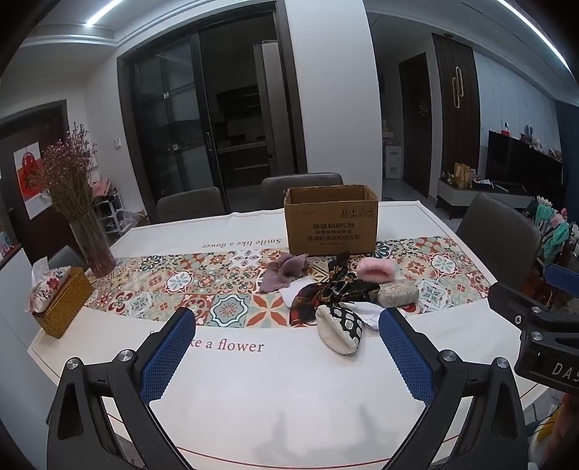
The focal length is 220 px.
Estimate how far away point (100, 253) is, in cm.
62.1
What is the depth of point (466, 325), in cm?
32.1
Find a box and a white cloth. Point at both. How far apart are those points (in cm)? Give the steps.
Box: pixel (326, 219), depth ≈ 53.0 cm
White cloth: pixel (288, 293), depth ≈ 48.4 cm
Difference in the image plane ≈ 19.1 cm
Depth difference = 53.0 - 48.4 = 4.6 cm
Total distance = √(difference in the image plane² + depth difference²) = √(19.1² + 4.6²) = 19.6 cm
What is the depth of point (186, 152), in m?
1.670
